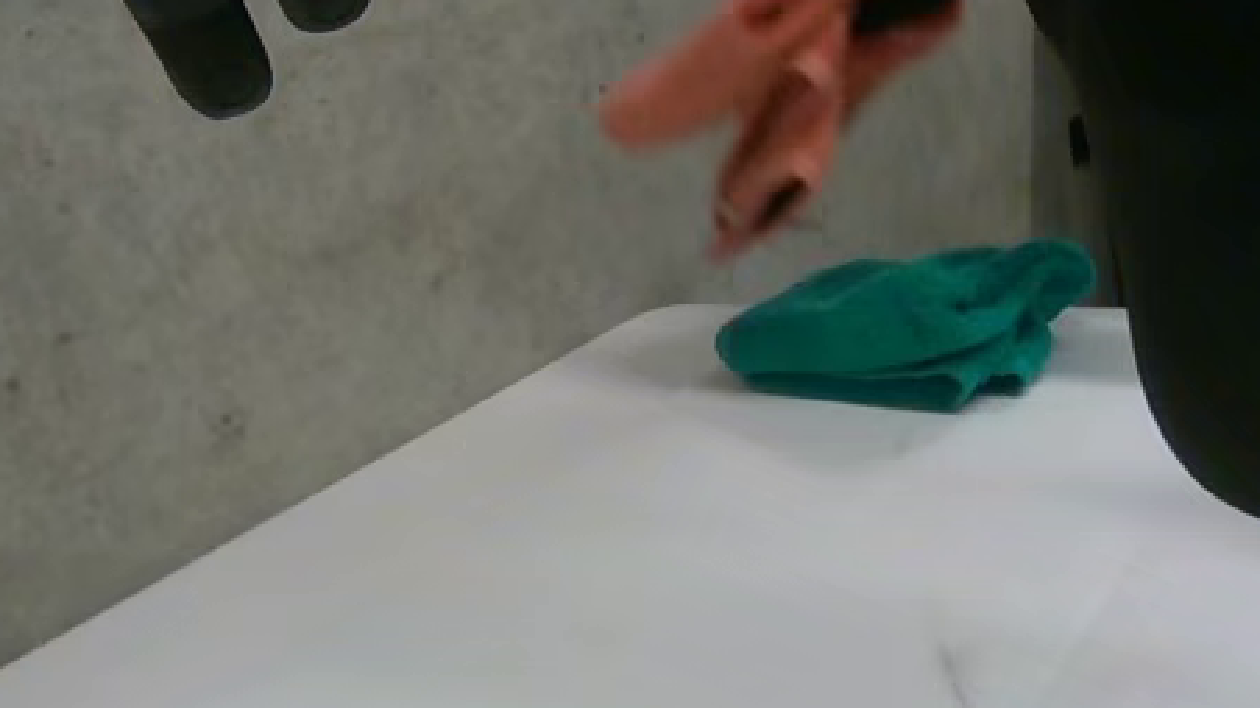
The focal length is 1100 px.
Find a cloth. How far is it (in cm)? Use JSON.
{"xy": [932, 333], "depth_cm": 63.3}
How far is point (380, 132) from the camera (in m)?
0.822
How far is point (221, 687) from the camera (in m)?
0.557
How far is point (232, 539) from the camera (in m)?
0.747
